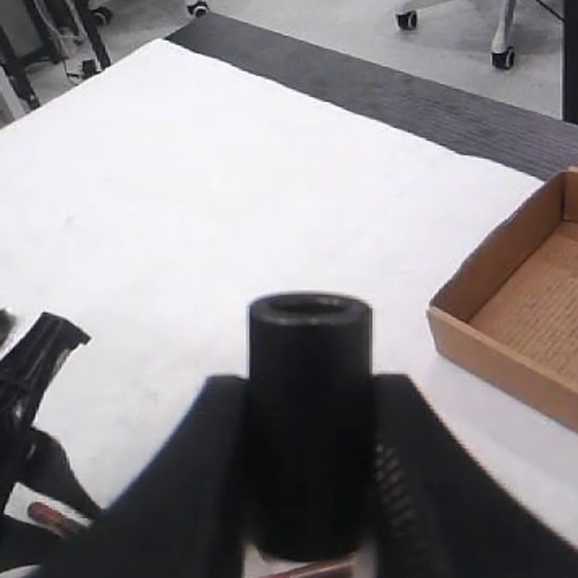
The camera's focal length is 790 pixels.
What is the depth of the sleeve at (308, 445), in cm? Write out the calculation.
Actual span ≈ 3.6 cm
Endpoints: (308, 292), (308, 562)
Span in the image = 562 - 292 = 270 px
Depth = focal length · actual span / span in the image = 790 · 3.6 / 270 = 10.5 cm
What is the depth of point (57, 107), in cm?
81.0
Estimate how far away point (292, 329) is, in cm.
10.3
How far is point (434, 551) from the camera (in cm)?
7.4
